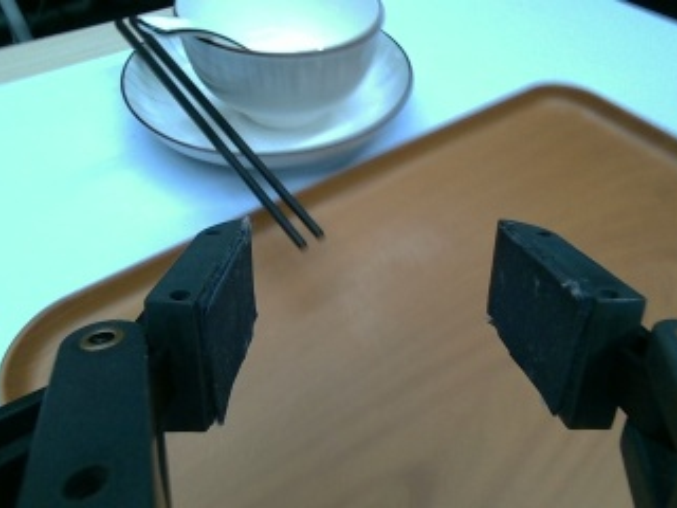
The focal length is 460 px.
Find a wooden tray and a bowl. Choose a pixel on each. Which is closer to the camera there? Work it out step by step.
Wooden tray: at (390, 415), depth ≈ 17.4 cm
Bowl: at (284, 79), depth ≈ 22.8 cm
Depths: 17.4 < 22.8
Closer to the camera: wooden tray
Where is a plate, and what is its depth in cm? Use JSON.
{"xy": [305, 151], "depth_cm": 23.9}
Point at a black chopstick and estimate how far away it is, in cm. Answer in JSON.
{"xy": [147, 47], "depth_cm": 27.5}
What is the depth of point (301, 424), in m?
0.170
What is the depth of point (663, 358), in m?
0.067
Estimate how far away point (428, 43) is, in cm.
37.5
